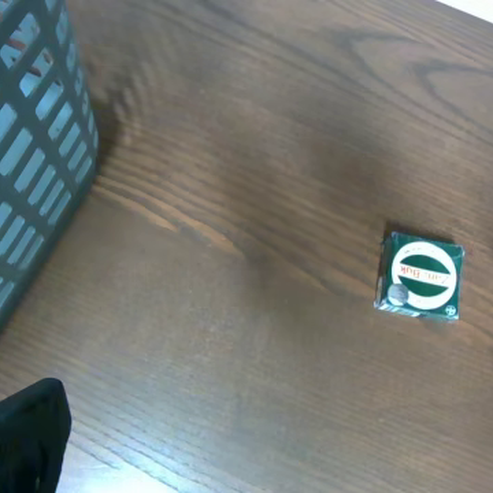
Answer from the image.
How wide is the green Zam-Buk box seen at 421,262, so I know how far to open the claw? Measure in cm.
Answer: My estimate is 6.5 centimetres.
